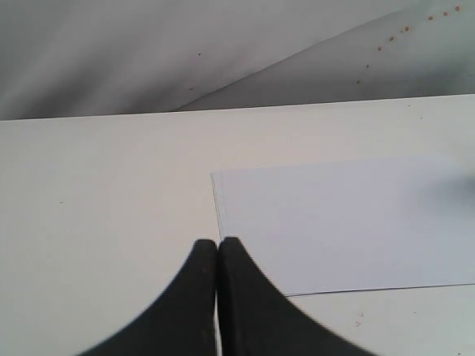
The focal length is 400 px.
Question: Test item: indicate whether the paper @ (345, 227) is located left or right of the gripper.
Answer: right

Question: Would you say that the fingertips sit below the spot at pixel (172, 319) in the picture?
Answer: no

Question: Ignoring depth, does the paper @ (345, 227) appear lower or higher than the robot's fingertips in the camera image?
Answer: higher

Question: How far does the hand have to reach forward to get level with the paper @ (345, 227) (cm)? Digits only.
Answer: 29.9

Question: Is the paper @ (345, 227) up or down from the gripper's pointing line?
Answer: down

